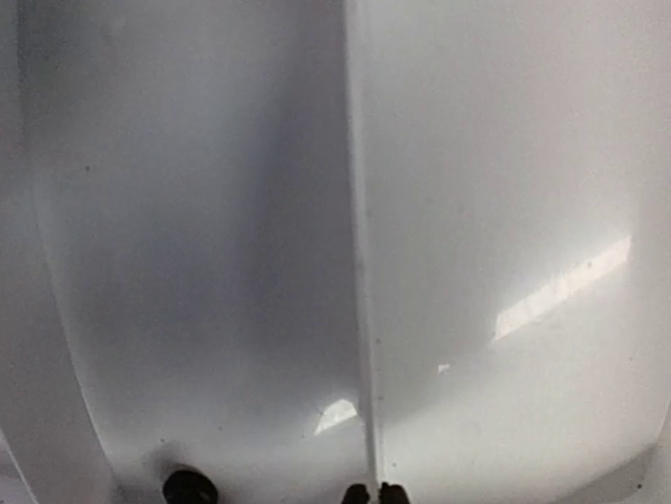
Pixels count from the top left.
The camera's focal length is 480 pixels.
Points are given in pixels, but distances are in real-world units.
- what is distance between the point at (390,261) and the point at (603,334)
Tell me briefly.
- 63 millimetres
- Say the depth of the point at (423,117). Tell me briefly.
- The camera is 101 millimetres from the point at (423,117).
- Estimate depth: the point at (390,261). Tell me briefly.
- That's 114 millimetres.
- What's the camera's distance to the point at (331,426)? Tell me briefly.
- It's 133 millimetres away.
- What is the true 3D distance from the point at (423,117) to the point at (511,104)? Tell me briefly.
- Around 20 millimetres.
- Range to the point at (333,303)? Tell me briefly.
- Close to 119 millimetres.
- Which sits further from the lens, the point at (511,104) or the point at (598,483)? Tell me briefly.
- I think the point at (598,483).
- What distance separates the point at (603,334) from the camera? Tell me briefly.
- Roughly 115 millimetres from the viewpoint.
